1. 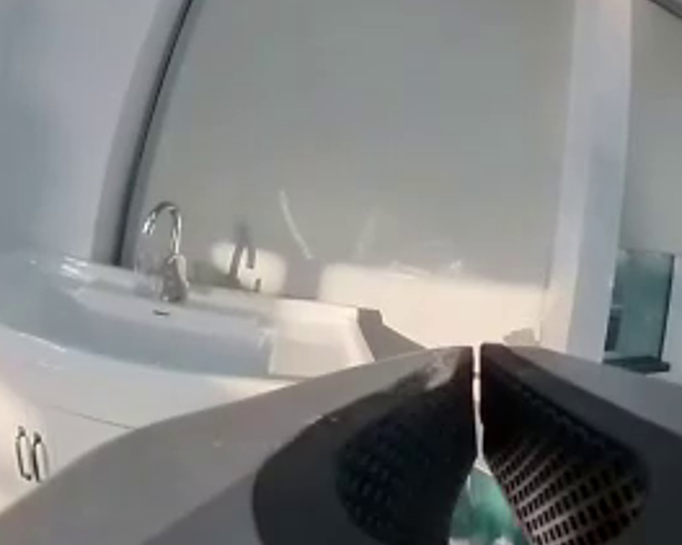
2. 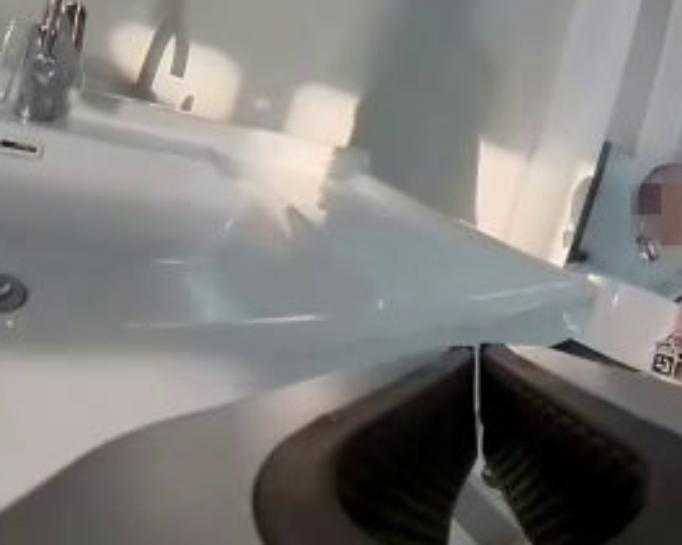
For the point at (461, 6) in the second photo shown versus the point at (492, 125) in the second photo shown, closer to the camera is the point at (461, 6) in the second photo shown.
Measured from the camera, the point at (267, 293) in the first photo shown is 1.26 m away.
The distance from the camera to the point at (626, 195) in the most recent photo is 1.63 m.
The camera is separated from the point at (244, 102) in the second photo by 0.69 m.
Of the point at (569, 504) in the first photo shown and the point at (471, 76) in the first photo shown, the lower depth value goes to the point at (569, 504) in the first photo shown.
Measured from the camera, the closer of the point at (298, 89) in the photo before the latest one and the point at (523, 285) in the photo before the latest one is the point at (298, 89) in the photo before the latest one.
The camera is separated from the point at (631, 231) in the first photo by 1.36 m.
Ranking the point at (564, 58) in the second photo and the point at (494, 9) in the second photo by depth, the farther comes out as the point at (564, 58) in the second photo.
